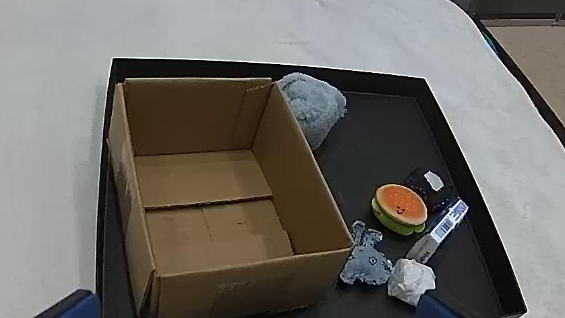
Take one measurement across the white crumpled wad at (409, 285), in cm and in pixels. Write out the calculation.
Actual size ≈ 3.9 cm
Edge pixels: (402, 302), (421, 262)
Size in the image = √((421 − 402)² + (302 − 262)²) = 44 px
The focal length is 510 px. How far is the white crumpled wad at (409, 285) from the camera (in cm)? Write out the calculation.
Distance from the camera = focal length × actual size ÷ size in the image = 510 × 3.9 ÷ 44 = 45.2 cm
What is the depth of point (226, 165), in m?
0.483
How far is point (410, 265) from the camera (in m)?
0.431
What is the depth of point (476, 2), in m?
0.930
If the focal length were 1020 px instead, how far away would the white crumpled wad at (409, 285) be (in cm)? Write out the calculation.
Distance from the camera = focal length × actual size ÷ size in the image = 1020 × 3.9 ÷ 44 = 90.4 cm
